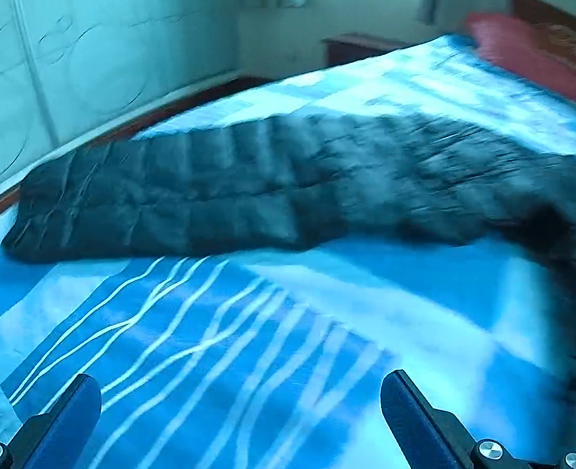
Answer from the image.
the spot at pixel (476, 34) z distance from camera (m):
1.12
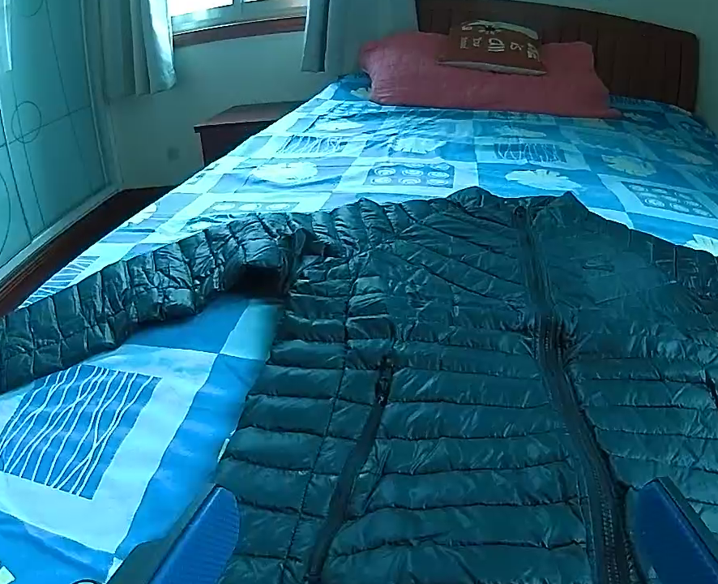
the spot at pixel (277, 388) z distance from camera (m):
0.40
